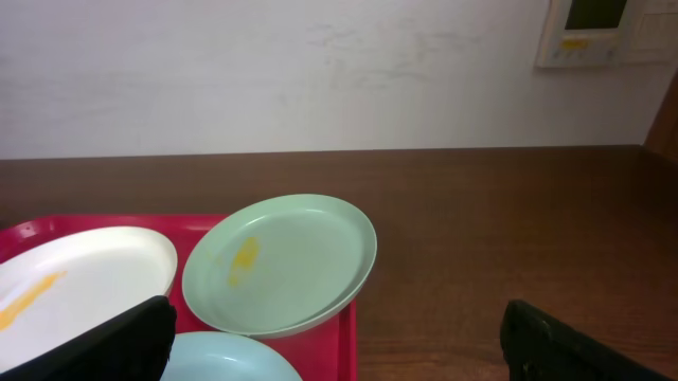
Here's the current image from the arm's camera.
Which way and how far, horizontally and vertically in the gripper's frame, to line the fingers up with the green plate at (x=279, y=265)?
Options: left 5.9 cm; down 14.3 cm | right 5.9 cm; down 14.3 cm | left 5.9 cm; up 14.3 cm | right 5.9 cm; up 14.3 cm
left 5.9 cm; down 14.3 cm
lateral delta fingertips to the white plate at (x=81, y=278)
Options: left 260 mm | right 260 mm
left 260 mm
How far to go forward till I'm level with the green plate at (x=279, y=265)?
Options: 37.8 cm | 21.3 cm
21.3 cm
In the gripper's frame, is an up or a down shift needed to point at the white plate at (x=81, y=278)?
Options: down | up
down
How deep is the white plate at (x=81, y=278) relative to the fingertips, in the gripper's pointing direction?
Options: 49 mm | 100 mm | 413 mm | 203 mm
203 mm
